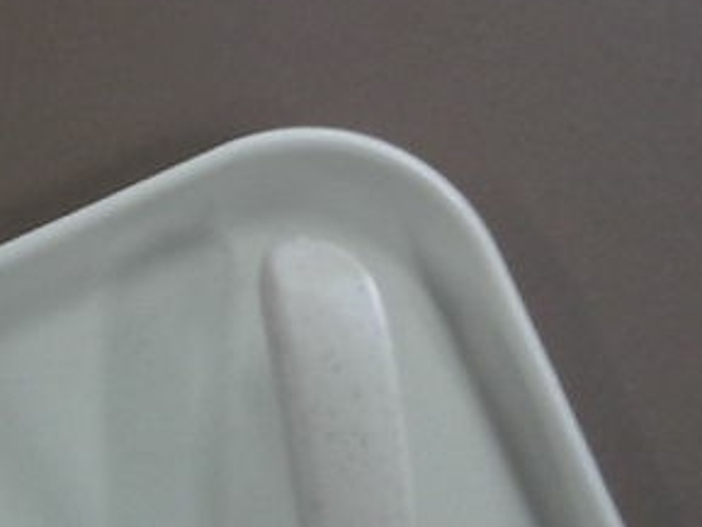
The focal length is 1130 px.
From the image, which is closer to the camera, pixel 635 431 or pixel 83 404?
pixel 83 404

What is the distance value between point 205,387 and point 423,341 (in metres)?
0.037

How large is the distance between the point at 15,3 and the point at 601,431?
0.121m

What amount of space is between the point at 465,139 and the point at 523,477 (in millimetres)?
57

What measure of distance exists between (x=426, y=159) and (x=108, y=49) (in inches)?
2.24

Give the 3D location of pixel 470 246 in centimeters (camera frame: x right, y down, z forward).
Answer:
(2.0, -0.3, 18.8)

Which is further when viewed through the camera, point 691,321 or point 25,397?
point 691,321

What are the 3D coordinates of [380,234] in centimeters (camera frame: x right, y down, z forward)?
(0.5, -0.5, 18.7)

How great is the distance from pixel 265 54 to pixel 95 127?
0.031m

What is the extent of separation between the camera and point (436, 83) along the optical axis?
19.5 cm

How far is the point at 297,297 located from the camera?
17.3 cm

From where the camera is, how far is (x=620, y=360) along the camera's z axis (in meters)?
0.198

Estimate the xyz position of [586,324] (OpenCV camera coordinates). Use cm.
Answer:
(4.0, 1.0, 19.7)

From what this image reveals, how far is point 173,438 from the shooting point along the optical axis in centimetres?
17.9

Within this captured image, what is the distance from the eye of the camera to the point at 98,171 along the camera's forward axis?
0.598ft

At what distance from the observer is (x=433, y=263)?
18.9 centimetres

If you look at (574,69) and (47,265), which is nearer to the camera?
(47,265)

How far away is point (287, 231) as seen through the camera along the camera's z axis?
184 millimetres

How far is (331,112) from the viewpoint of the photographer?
0.191 metres

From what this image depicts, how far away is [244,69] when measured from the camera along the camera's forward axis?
188mm
